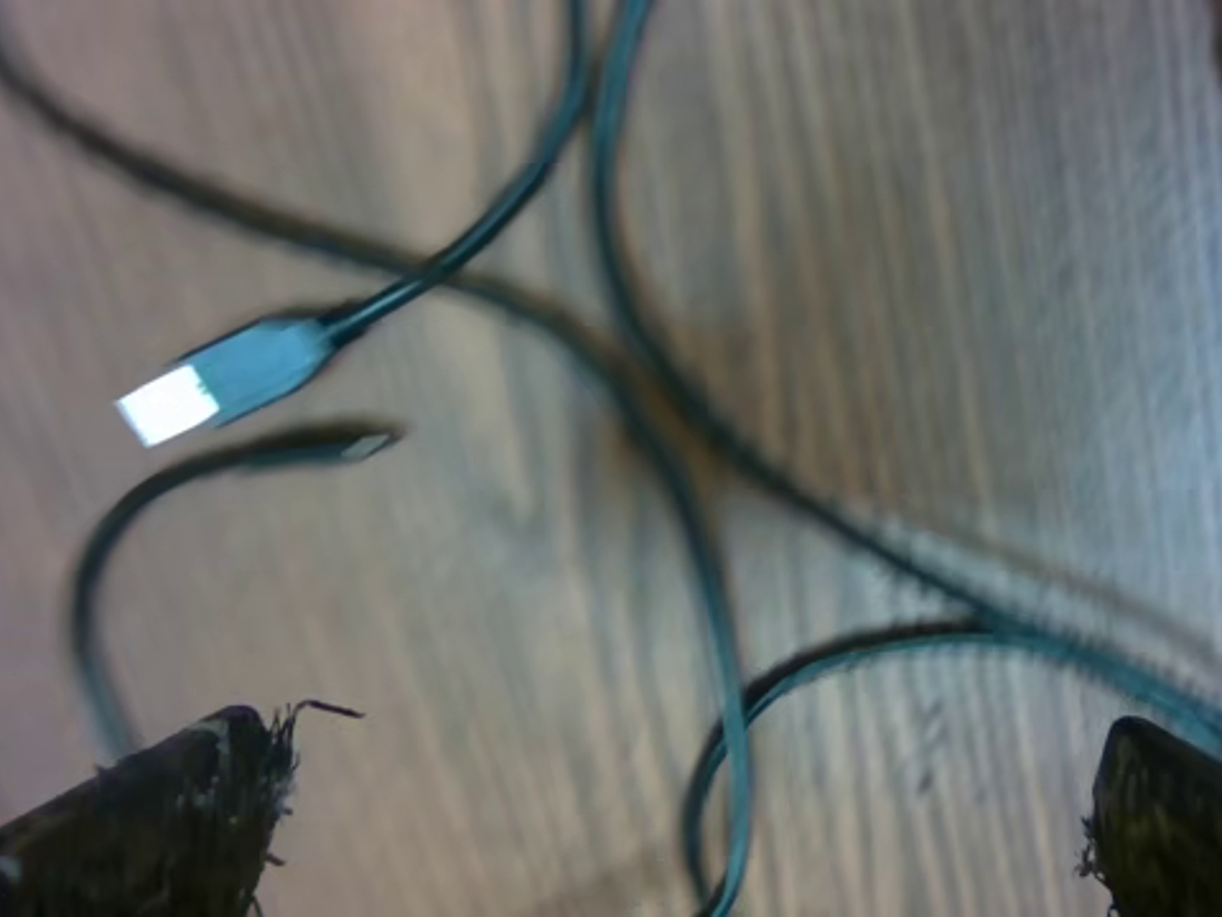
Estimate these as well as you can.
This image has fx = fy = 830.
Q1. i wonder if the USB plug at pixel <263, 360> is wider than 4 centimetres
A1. No

